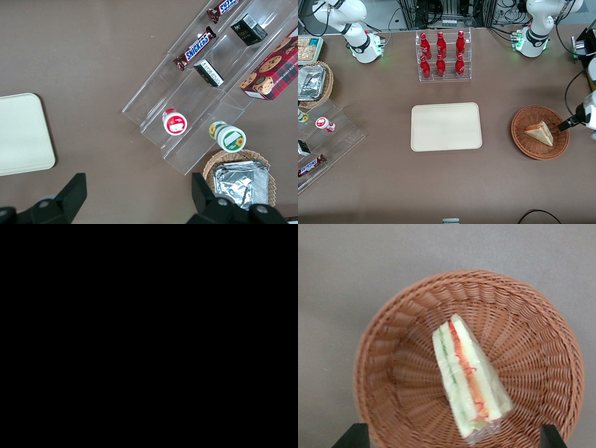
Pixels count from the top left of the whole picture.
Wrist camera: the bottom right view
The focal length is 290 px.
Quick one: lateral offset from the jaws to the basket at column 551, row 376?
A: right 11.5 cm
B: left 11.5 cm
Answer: A
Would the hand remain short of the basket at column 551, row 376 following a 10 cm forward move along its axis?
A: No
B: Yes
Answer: B
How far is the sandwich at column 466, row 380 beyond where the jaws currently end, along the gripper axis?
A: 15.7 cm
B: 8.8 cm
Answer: A
